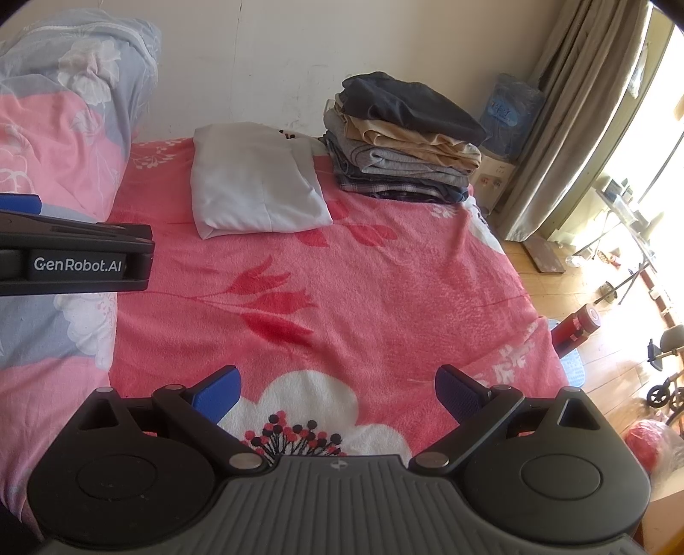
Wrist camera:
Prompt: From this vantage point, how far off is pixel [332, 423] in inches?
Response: 13 inches

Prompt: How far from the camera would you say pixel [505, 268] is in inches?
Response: 21 inches

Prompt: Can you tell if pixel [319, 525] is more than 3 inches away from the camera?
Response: no

